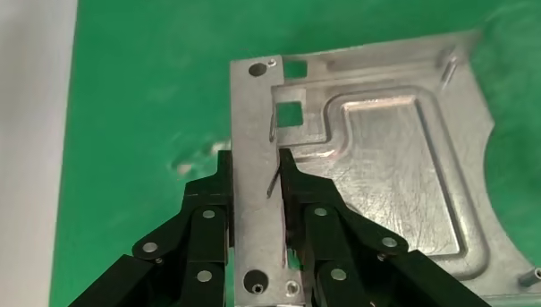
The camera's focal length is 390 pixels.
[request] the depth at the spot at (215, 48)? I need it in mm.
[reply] Roughly 252 mm.
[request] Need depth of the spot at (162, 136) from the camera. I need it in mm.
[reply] Roughly 241 mm.
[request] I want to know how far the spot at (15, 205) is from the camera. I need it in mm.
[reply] Roughly 323 mm.
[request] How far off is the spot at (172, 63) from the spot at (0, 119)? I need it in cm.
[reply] Roughly 22.1 cm.
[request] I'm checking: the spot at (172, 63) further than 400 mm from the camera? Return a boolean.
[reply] False
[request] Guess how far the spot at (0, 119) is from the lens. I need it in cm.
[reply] Roughly 35.1 cm.
